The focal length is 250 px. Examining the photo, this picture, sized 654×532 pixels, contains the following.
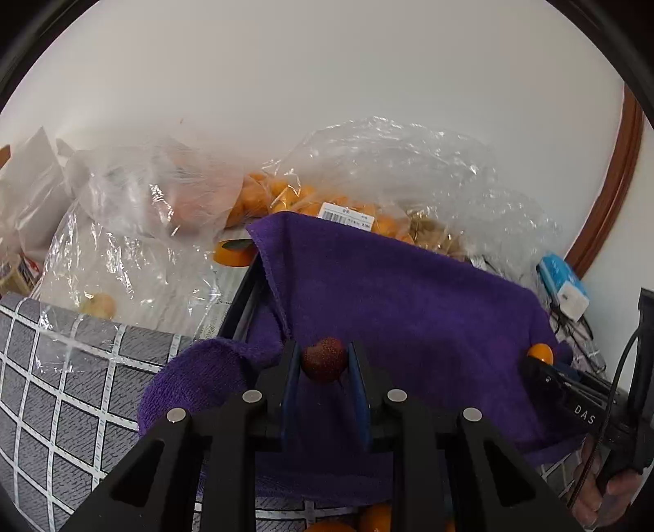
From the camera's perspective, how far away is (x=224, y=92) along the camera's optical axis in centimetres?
23.9

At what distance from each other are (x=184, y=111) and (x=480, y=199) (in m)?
0.430

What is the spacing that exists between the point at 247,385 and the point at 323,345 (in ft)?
0.145

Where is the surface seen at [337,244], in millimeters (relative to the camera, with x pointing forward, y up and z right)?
(224, 36, 13)

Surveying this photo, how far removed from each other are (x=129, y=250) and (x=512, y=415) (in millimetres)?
340

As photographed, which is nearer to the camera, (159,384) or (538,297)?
(159,384)

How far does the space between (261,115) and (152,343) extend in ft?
0.956

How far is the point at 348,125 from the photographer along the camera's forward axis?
0.230 metres

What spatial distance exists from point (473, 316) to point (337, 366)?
188 millimetres

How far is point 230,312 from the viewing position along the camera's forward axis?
0.132m

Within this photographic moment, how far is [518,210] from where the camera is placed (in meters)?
0.270

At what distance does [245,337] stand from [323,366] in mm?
48

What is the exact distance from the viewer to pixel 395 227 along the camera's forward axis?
268mm

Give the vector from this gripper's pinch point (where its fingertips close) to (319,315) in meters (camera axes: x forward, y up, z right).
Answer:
(0.054, 0.012, -0.003)

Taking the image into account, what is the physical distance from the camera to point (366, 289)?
21.9 centimetres

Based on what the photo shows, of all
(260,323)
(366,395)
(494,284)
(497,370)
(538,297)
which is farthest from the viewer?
(538,297)

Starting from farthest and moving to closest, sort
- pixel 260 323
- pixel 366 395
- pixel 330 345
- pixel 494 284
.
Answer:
pixel 494 284 → pixel 260 323 → pixel 330 345 → pixel 366 395

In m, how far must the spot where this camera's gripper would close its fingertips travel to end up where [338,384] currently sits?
0.032

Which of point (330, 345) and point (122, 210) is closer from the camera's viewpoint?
point (330, 345)

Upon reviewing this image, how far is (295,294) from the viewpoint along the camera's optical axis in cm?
19.3

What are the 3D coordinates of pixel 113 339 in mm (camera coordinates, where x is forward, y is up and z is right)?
(121, -36, -140)

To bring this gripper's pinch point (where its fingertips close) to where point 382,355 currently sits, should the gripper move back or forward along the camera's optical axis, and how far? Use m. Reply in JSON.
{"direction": "forward", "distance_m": 0.041}

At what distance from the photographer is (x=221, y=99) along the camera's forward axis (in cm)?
24.5

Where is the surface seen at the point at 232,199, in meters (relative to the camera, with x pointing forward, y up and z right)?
(0.202, 0.075, -0.079)

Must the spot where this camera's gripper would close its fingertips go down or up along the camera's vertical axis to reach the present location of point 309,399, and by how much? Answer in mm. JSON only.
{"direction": "down", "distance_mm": 32}

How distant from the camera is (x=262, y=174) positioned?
10.28 inches
